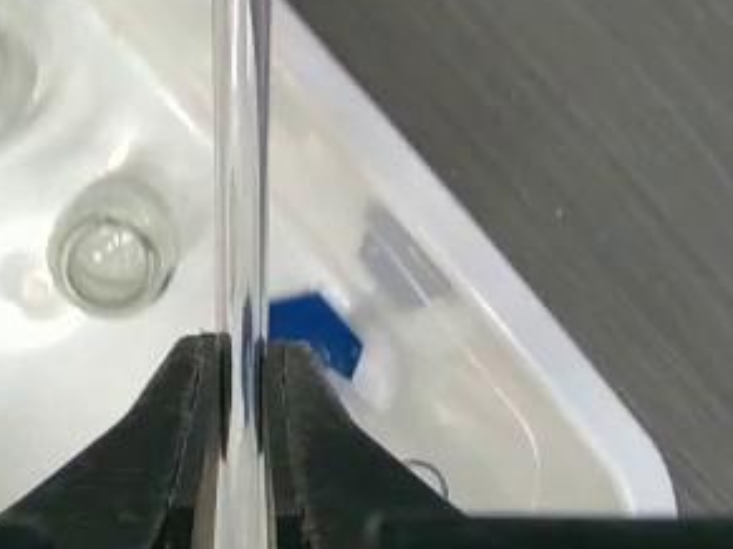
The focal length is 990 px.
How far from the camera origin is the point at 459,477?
44.1cm

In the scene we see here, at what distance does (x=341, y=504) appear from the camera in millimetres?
83

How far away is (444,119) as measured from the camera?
1.374 feet

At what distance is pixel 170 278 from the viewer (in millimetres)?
397

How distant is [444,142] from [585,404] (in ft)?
0.621

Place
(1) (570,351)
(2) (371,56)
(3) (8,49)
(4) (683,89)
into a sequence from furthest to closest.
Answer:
(4) (683,89) → (2) (371,56) → (3) (8,49) → (1) (570,351)

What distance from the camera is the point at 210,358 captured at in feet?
0.423

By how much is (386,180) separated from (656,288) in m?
0.249

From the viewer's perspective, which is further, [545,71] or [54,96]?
[545,71]

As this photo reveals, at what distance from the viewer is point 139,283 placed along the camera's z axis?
322 millimetres

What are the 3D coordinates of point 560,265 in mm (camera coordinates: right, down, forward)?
(82, -4, 439)

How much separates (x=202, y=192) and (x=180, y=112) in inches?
1.34

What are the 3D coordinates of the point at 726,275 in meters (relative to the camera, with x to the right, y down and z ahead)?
(0.158, 0.000, 0.456)

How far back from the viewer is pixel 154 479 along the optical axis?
8.8cm

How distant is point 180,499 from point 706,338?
0.409 meters

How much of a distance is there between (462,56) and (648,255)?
0.121 m

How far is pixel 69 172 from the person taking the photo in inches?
15.26

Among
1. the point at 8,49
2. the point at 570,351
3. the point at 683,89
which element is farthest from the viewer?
the point at 683,89

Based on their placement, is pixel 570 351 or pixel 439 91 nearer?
pixel 570 351

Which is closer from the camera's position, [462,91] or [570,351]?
[570,351]

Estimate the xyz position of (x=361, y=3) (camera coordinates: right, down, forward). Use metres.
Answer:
(-0.003, -0.111, 0.405)

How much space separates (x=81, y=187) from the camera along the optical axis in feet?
1.278

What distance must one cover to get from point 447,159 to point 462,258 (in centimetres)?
18.6
